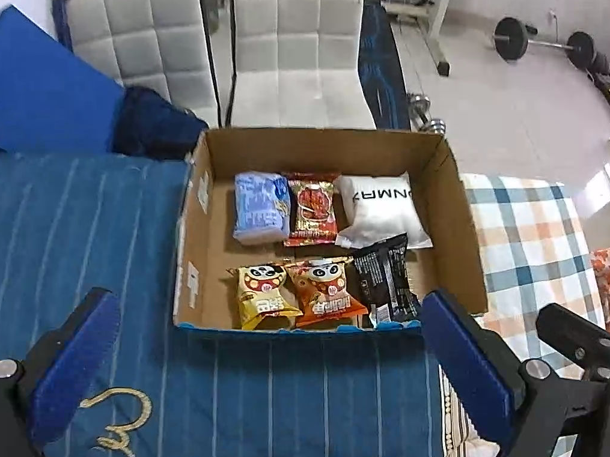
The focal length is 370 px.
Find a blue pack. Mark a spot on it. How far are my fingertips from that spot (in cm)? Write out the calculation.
Where the fingertips would meet: at (268, 277), depth ≈ 13.1 cm
Blue pack: at (261, 192), depth ≈ 48.2 cm
Forward = object depth − fingertip depth = 48.2 − 13.1 = 35.1 cm
Right of the fingertips ≈ -1.0 cm
Down from the fingertips ≈ -2.0 cm
Distance = √(forward² + right² + down²) = √(35.1² + (-1.0)² + (-2.0)²) = 35.2 cm
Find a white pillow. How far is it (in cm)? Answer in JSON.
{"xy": [378, 205], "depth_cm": 45.7}
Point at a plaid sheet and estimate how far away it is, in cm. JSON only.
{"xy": [535, 254], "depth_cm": 47.1}
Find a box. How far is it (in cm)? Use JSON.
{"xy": [204, 298], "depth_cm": 45.5}
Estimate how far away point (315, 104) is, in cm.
107.0
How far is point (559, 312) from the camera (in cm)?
12.1
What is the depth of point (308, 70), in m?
1.151
